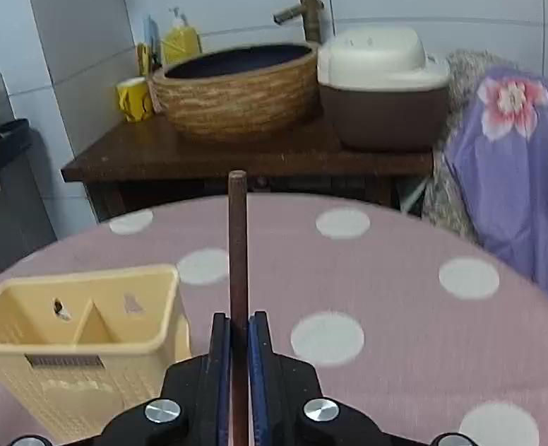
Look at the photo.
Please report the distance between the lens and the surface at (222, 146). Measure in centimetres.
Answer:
About 85.5 cm.
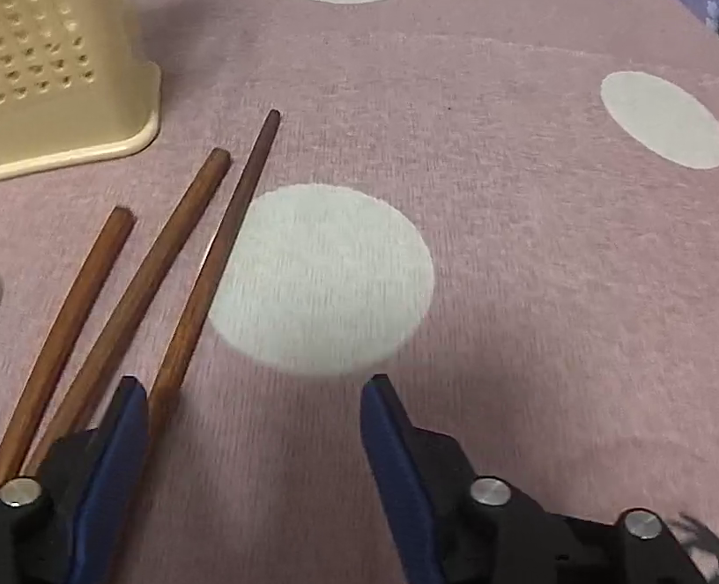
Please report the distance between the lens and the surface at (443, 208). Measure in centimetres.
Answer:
About 18.0 cm.
